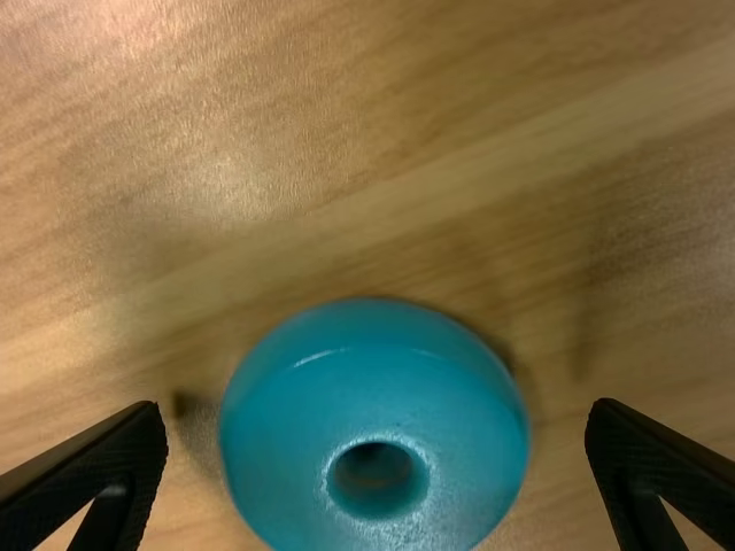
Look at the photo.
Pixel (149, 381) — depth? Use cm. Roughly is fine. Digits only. 10
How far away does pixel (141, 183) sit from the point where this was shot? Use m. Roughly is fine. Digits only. 0.08
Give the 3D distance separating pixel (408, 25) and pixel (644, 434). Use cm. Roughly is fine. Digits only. 8
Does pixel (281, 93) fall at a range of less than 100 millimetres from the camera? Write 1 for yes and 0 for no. 1
